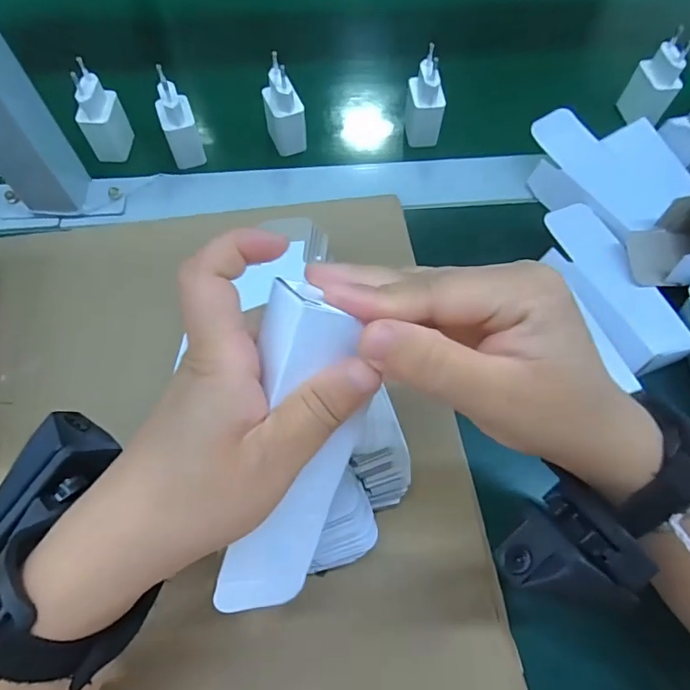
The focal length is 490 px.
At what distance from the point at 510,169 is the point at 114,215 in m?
0.347

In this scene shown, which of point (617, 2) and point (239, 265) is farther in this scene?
point (617, 2)

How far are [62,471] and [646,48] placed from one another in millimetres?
2506

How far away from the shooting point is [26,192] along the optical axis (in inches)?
14.83

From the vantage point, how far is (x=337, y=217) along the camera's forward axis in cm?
40.9

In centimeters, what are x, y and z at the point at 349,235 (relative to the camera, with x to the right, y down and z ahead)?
(0.4, -8.9, 40.3)

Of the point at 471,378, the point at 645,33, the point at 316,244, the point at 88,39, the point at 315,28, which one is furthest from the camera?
the point at 645,33

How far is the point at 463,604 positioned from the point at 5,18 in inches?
29.78

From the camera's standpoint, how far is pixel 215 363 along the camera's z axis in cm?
16.3

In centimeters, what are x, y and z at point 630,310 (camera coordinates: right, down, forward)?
(19.7, -2.4, 33.9)

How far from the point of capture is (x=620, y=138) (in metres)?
0.406

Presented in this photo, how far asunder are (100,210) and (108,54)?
429mm

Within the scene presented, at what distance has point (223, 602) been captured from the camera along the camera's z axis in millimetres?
200

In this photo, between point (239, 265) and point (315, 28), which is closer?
point (239, 265)

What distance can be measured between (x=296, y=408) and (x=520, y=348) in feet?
0.259

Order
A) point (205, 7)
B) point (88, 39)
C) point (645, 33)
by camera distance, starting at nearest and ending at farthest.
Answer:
1. point (88, 39)
2. point (205, 7)
3. point (645, 33)

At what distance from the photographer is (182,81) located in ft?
2.611

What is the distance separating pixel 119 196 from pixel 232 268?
302 millimetres

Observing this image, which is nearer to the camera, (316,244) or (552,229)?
(316,244)

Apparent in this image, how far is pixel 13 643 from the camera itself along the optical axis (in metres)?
0.158

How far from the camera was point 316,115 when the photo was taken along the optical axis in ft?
3.308

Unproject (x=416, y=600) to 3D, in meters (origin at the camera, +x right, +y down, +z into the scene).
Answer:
(0.044, 0.157, 0.303)

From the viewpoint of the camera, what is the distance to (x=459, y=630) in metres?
0.290
